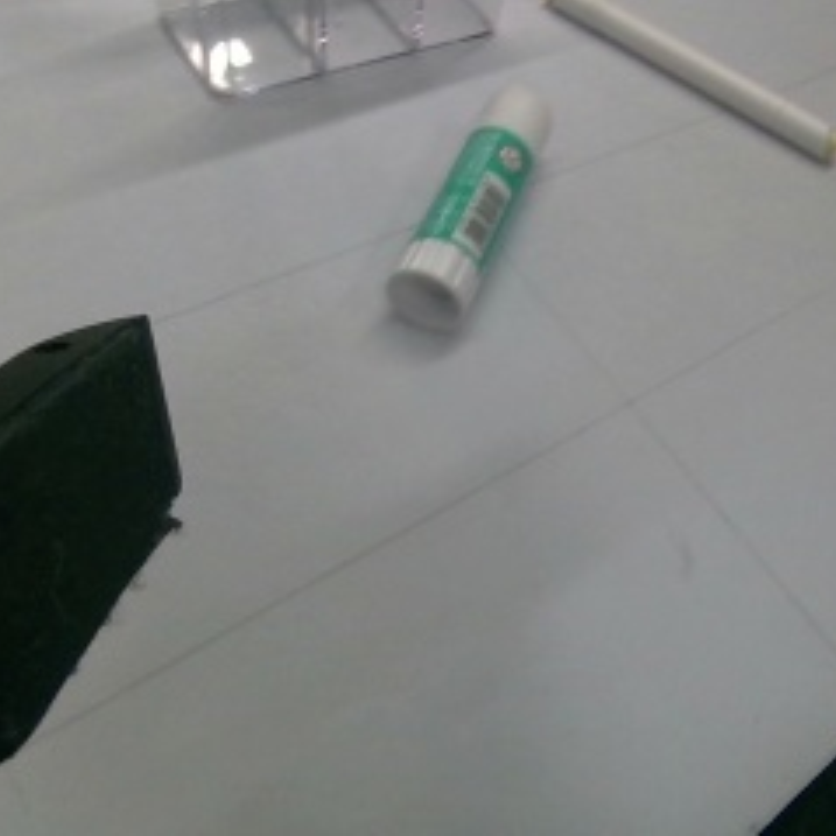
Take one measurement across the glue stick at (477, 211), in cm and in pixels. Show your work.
Real size ≈ 2.3 cm
Edge pixels: (438, 192), (504, 225)
Apparent size = √((504 - 438)² + (225 - 192)²) = 74 px
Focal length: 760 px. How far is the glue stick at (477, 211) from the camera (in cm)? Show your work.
Depth = focal length × real size / apparent size = 760 × 2.3 / 74 = 23.6 cm
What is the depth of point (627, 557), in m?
0.21
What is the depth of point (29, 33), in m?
0.28
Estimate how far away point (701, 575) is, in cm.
21.0
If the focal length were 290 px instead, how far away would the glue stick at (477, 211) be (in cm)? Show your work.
Depth = focal length × real size / apparent size = 290 × 2.3 / 74 = 9.0 cm
